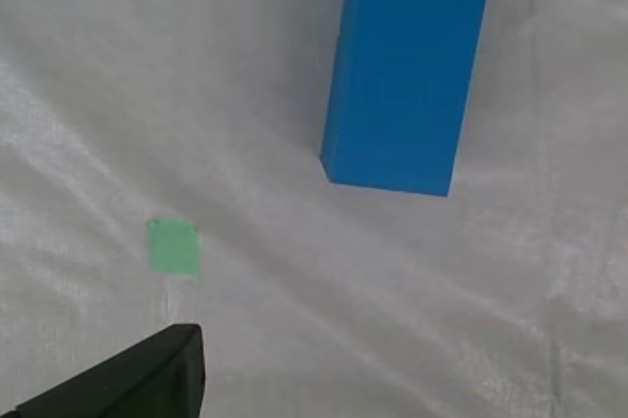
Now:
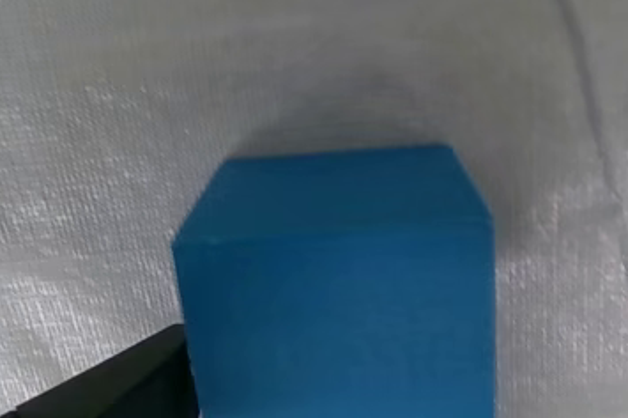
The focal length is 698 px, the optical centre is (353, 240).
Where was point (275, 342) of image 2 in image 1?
out of view
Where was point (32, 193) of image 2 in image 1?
out of view
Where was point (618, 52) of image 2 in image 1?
out of view
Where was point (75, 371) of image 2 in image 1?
[240, 36]
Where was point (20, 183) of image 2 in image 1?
out of view
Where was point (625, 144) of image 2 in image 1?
out of view
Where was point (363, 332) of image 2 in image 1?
out of view
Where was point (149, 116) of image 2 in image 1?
out of view
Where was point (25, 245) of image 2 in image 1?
out of view
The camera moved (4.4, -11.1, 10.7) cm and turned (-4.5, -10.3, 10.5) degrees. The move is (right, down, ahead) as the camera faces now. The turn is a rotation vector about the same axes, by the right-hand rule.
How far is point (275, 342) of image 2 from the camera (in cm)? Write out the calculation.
Same point in image 1: out of view, so can't triangulate
Depth by eye ~ 8.9 cm
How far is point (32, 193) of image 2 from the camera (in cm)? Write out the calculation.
Same point in image 1: out of view, so can't triangulate
Depth by eye ~ 12.1 cm
